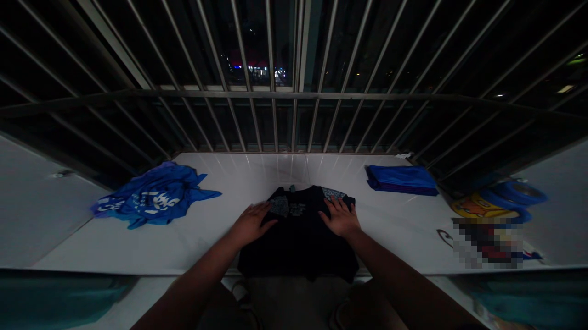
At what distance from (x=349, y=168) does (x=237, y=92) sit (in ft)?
2.95

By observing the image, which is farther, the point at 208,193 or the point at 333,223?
the point at 208,193

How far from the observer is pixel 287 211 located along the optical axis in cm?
54.4

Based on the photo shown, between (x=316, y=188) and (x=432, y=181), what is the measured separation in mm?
530

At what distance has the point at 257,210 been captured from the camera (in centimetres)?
49.0

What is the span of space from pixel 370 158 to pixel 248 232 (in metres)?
0.92

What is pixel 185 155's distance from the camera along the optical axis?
0.96m

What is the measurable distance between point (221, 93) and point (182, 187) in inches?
21.64

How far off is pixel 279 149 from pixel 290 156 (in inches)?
3.85

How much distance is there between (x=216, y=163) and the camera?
103.6 cm

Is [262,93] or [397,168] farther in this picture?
[397,168]

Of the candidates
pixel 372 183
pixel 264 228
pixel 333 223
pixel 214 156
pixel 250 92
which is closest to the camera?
pixel 264 228

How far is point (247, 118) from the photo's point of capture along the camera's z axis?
2.914ft

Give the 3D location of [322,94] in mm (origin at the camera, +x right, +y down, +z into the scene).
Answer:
(139, -372, 610)

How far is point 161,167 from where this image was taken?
0.73 metres

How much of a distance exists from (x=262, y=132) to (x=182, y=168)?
52.6 centimetres

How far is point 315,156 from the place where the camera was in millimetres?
969

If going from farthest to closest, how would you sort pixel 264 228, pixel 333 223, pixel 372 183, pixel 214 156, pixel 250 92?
pixel 214 156
pixel 372 183
pixel 250 92
pixel 333 223
pixel 264 228

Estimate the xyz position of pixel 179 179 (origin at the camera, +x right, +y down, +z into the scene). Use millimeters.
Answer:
(-486, 114, 628)

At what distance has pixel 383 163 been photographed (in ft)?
3.03

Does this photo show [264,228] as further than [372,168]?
No

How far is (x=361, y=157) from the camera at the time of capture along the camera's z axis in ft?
3.15

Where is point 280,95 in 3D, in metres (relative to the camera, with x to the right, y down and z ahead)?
(-0.040, -0.367, 0.605)
